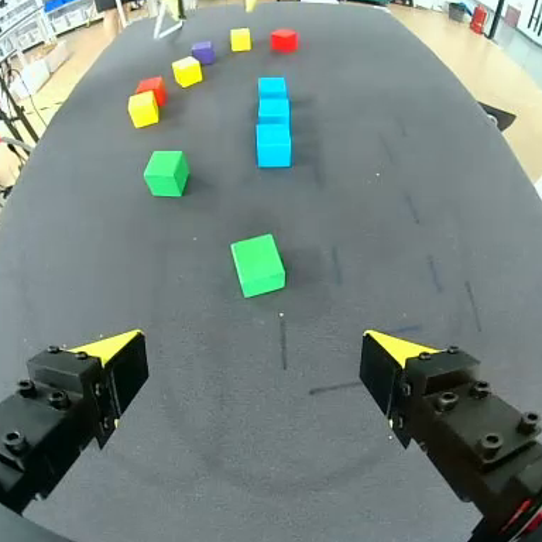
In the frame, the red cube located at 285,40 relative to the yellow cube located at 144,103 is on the right.
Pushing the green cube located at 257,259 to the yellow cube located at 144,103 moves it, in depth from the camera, farther
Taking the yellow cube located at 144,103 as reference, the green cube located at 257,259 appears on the right side in the photo.
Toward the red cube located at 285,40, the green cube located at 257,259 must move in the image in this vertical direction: up.
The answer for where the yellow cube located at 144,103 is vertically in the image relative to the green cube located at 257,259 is up.
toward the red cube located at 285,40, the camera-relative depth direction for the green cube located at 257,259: farther
